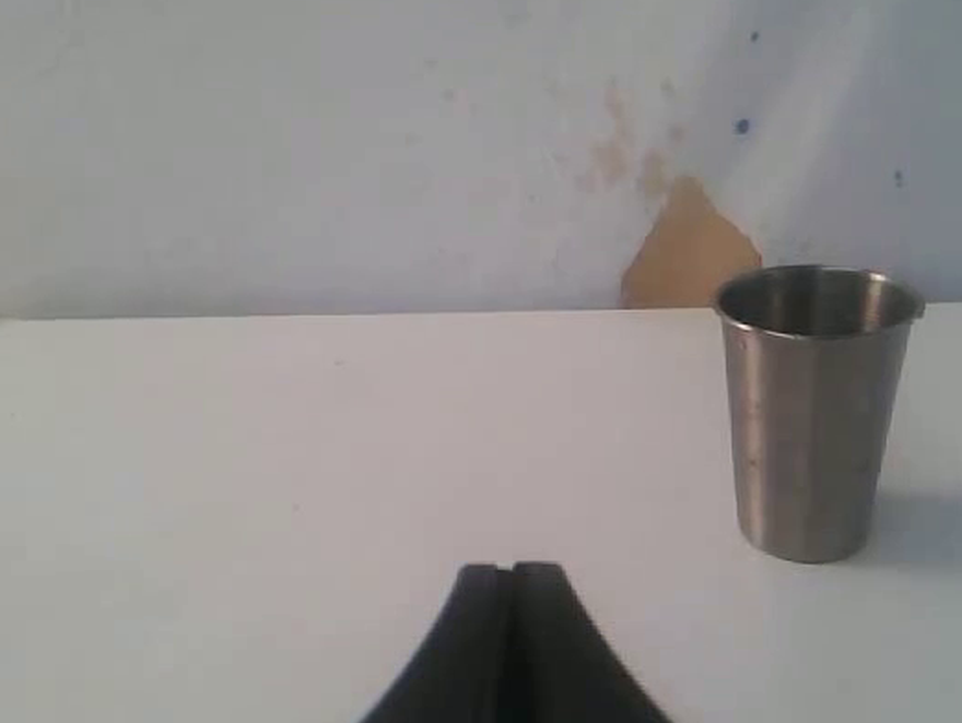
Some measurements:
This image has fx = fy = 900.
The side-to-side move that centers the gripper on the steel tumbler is 13.6 centimeters to the right.
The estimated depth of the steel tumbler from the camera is 38.9 centimeters.
